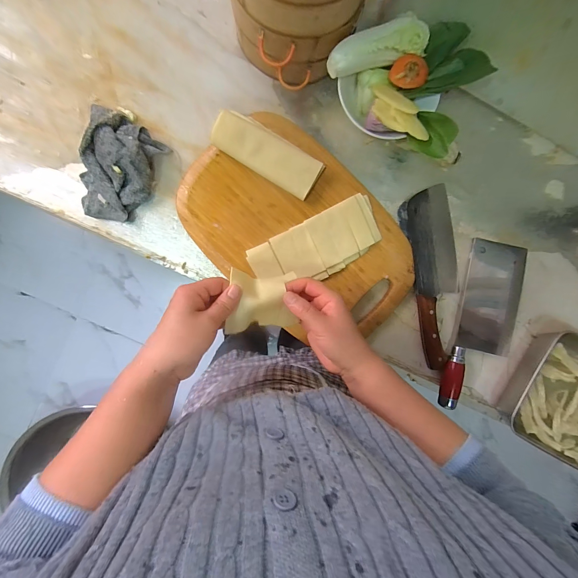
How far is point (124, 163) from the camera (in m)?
0.407
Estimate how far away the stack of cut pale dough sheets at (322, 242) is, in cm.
45.4
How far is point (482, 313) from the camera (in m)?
0.482
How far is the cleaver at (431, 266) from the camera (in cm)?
48.0
